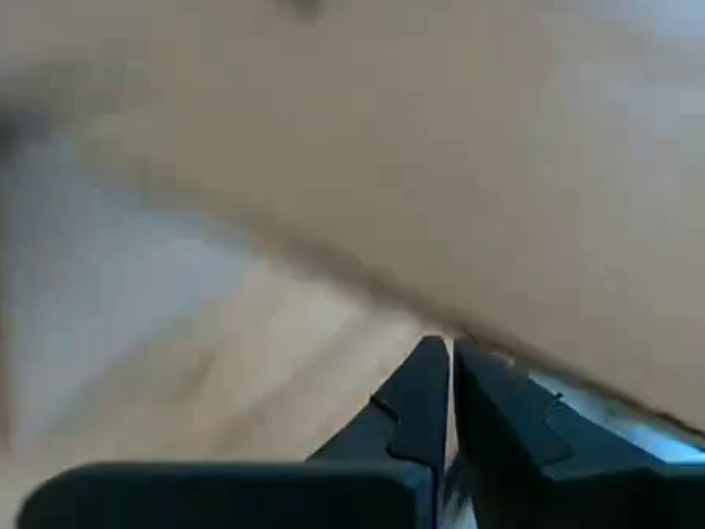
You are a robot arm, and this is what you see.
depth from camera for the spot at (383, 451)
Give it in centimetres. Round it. approximately 6 centimetres
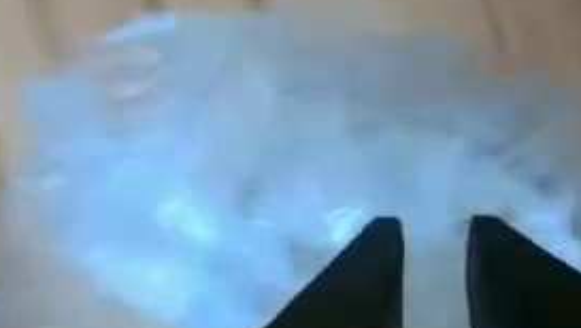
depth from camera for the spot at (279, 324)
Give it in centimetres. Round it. approximately 7 centimetres
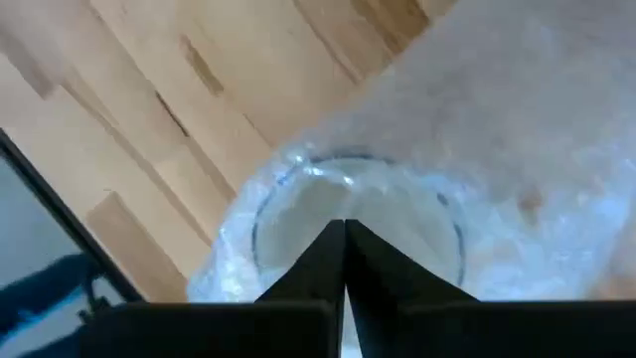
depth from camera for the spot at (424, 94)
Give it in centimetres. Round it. approximately 21 centimetres
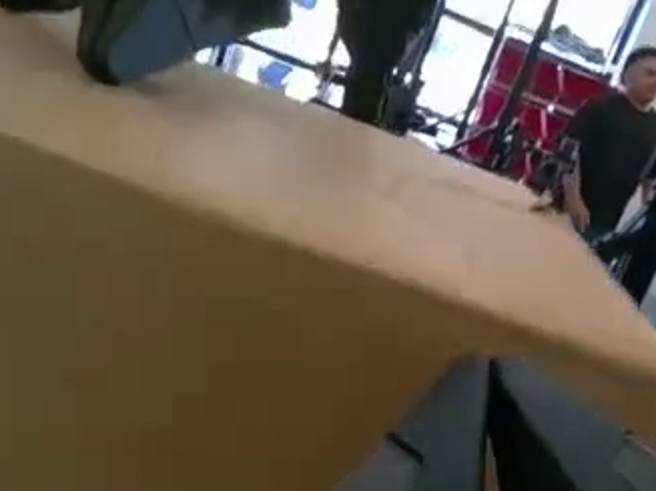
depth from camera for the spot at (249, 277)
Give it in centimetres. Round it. approximately 12 centimetres
